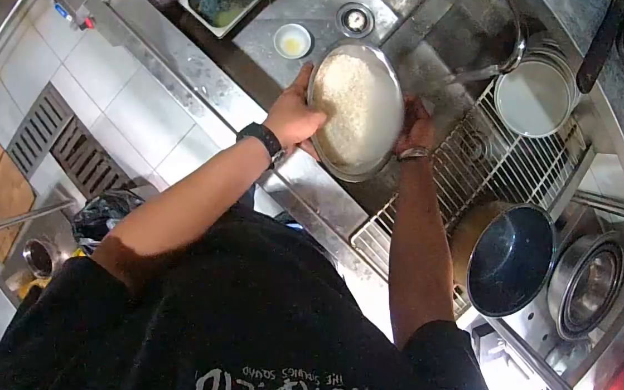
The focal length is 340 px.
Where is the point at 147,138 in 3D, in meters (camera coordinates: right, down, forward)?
(-0.713, -0.236, 1.359)

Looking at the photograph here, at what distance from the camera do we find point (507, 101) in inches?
24.04

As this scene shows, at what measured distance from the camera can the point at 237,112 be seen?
0.65 m

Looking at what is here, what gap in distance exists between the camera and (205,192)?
0.39m

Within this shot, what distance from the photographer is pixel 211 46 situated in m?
0.86

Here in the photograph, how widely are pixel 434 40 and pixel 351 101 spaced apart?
18.63 inches

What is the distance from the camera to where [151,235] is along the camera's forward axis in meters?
0.35

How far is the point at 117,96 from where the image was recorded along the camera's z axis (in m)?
1.27

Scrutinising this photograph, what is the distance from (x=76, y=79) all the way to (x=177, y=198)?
1.39 meters

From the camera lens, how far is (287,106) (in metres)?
0.43

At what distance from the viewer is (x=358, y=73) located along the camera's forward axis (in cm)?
57.3

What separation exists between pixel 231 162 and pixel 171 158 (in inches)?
45.14

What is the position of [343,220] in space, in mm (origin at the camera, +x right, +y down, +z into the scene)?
(63, 52, 685)

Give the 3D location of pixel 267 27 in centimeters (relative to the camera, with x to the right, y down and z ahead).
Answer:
(-11.2, -45.3, 84.4)

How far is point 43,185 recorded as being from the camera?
1.34m
